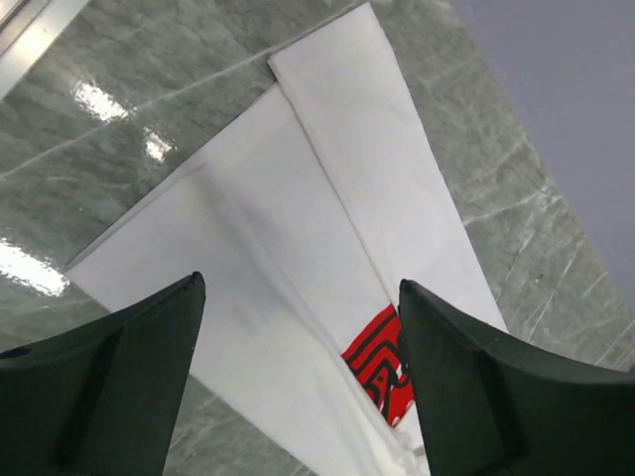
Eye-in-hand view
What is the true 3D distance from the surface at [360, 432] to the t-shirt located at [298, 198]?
258 mm
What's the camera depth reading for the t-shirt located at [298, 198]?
309 mm
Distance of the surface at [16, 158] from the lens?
225 mm
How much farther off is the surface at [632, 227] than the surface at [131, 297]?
160 mm
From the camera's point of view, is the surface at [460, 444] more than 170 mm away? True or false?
false
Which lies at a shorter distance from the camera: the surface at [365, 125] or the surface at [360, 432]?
the surface at [365, 125]
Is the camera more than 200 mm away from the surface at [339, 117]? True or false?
true
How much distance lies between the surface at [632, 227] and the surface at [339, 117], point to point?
368 mm
